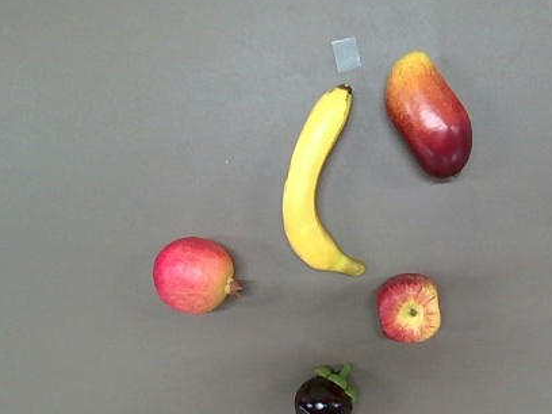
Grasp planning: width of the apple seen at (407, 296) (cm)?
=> approx. 6.0 cm
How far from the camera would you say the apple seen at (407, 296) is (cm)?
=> approx. 50.8 cm
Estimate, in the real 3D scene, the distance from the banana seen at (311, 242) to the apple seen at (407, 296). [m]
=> approx. 0.110 m
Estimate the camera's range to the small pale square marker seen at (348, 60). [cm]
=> approx. 52.1 cm
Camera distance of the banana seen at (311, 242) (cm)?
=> approx. 52.6 cm
